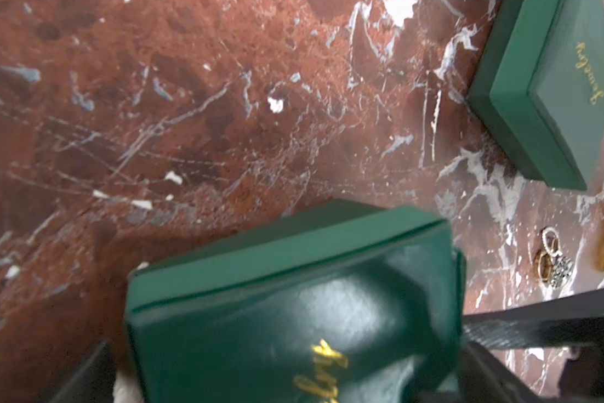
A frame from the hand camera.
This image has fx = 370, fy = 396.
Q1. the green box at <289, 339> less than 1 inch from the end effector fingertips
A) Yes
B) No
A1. A

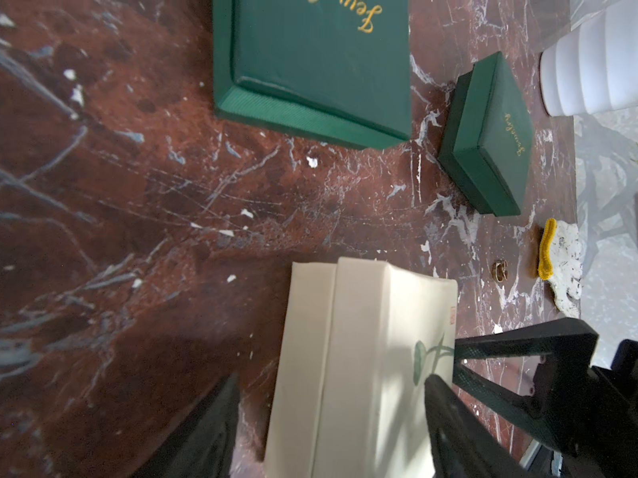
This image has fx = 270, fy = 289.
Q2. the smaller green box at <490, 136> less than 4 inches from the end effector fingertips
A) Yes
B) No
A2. B

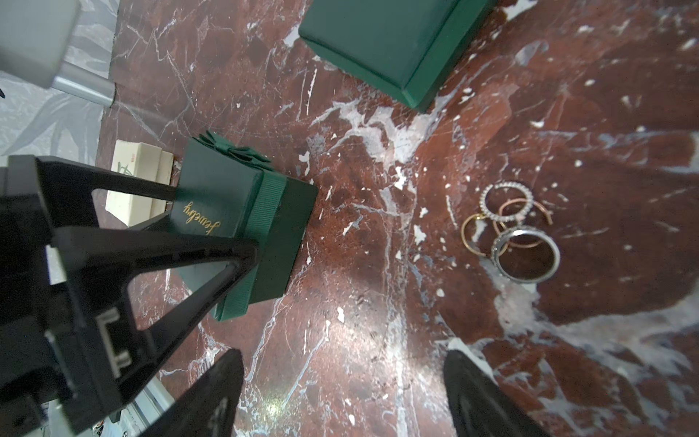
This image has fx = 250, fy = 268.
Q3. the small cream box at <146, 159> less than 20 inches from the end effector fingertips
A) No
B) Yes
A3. B

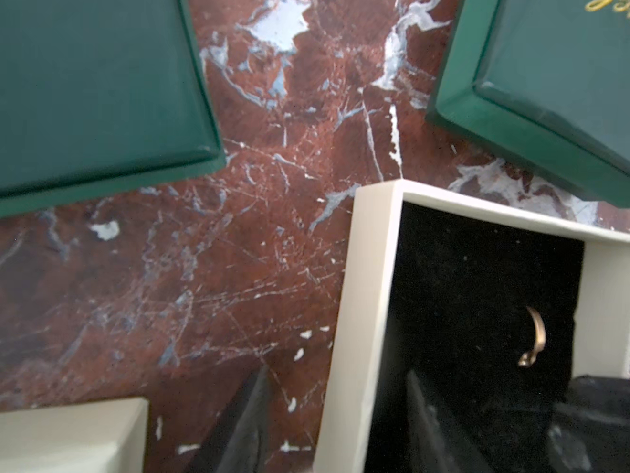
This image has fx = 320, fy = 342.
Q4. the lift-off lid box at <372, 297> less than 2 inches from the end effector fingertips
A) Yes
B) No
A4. A

